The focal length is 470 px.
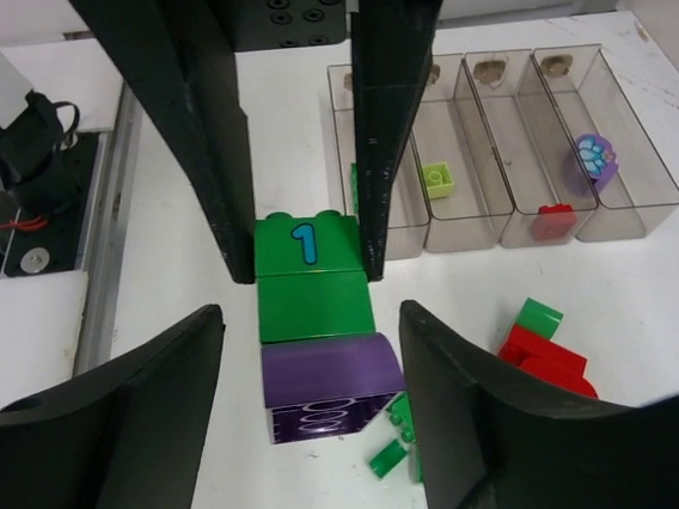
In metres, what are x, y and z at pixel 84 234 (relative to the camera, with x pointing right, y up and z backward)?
(-0.277, 0.021, -0.502)

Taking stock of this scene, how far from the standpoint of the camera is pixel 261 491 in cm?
37.5

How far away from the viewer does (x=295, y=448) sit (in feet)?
1.28

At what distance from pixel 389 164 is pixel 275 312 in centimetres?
5.0

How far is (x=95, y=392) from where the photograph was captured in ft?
0.26

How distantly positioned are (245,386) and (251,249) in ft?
1.00

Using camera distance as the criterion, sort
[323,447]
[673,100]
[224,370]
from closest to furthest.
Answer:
[323,447], [224,370], [673,100]

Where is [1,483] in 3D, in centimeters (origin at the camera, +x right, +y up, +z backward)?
(-3.9, -2.6, -5.2)

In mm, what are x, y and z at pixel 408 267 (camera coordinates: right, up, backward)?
(68, -13, -477)

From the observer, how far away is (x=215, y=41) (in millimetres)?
128

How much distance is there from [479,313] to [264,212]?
247mm

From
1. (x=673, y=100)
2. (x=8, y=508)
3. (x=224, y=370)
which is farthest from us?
(x=673, y=100)

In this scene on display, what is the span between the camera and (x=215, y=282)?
0.47 meters

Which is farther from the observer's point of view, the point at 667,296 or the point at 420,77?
the point at 667,296

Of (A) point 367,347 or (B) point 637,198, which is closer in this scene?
(A) point 367,347

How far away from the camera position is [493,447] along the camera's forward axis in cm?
6.4

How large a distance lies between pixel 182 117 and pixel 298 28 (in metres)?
0.06

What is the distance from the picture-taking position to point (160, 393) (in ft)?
0.30

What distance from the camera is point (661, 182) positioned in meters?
0.46

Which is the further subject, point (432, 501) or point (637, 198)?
point (637, 198)

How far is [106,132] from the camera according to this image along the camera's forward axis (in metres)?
0.58

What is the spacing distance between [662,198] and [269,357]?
487 millimetres

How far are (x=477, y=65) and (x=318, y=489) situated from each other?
0.48 metres
